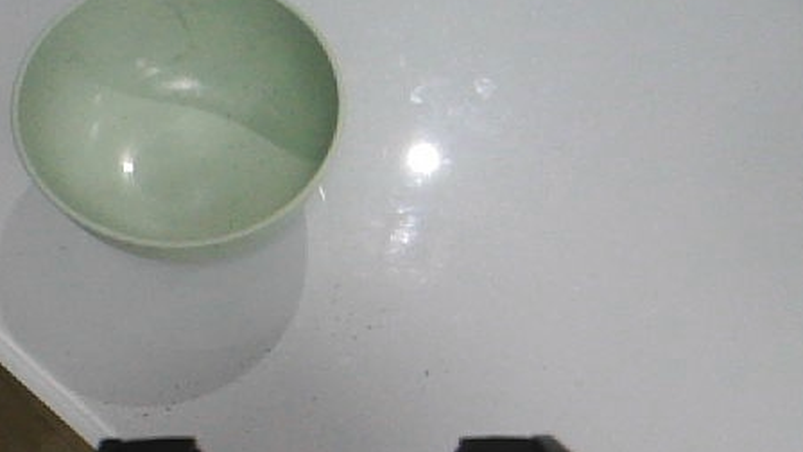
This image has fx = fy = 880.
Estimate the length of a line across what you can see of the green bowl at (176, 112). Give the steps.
Real span ≈ 13.0 cm
Edge pixels: (13, 112), (337, 112)
Span in pixels = 337 - 13 = 324 px
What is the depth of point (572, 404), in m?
0.377
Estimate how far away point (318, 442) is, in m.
0.365
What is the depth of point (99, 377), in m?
0.373
